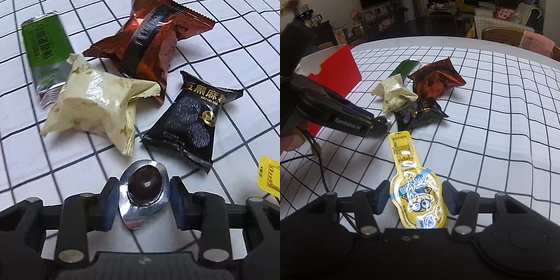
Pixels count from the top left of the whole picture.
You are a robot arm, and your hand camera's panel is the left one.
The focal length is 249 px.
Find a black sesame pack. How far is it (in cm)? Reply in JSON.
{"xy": [192, 119], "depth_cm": 17.7}
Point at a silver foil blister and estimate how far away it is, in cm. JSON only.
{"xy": [144, 189], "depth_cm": 15.7}
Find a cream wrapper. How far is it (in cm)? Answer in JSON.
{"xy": [97, 105], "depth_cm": 16.3}
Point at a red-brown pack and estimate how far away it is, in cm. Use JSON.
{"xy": [149, 43], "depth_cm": 19.1}
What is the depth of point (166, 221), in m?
0.169
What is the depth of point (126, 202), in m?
0.157
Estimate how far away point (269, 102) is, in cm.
22.2
